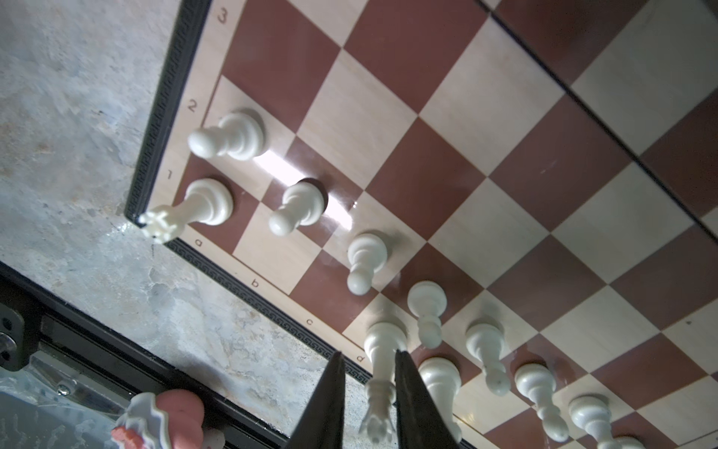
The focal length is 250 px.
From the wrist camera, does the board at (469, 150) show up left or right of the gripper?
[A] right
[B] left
A

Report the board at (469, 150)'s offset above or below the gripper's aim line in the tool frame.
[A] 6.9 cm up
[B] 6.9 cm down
A

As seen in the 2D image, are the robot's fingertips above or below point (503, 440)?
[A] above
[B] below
A

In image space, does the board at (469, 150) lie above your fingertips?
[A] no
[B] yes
B

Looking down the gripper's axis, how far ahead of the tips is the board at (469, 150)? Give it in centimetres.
2.4 cm

